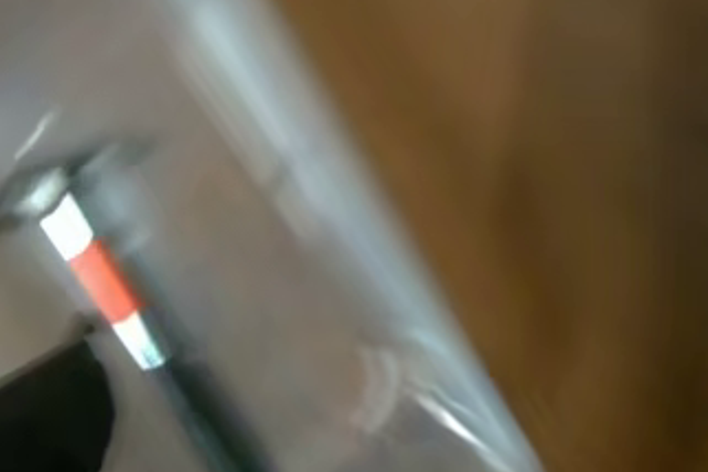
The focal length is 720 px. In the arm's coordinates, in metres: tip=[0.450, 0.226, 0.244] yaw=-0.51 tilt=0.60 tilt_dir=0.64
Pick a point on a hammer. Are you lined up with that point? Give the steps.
Hammer: pixel (34, 197)
Spot straight below the gripper: (270, 264)
Gap right in the picture ≈ -0.104 m
Gap up in the picture ≈ 0.030 m
Picture right, in the arm's axes = (cos(yaw), sin(yaw)) = (cos(-0.51), sin(-0.51)) = (0.873, -0.488)
Picture up, in the arm's axes = (-sin(yaw), cos(yaw)) = (0.488, 0.873)
Move = gap right · picture right + gap up · picture up = -0.104 · (0.873, -0.488) + 0.030 · (0.488, 0.873) = (-0.076, 0.077) m
Target = tip + move = (0.450, 0.226) + (-0.076, 0.077) = (0.374, 0.303) m
Distance to move = √((-0.076)² + 0.077²) = 0.108 m
Lined up (within 0.02 m)? 0.108 ≥ 0.02, so no
